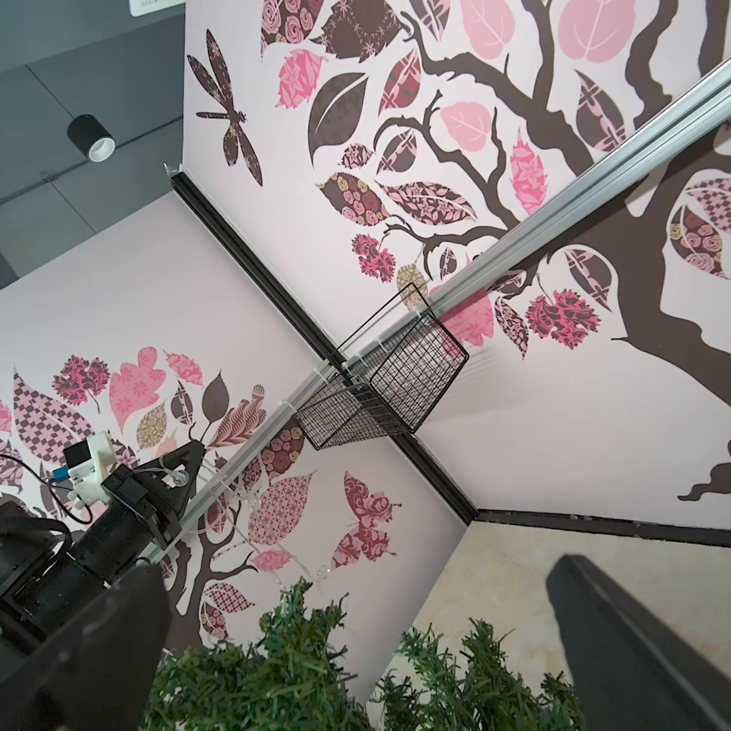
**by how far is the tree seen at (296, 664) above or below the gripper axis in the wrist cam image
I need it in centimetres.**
down: 12.6 cm

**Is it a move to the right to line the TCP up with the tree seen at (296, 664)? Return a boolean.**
false

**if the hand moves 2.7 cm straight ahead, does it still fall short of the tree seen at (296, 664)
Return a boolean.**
true

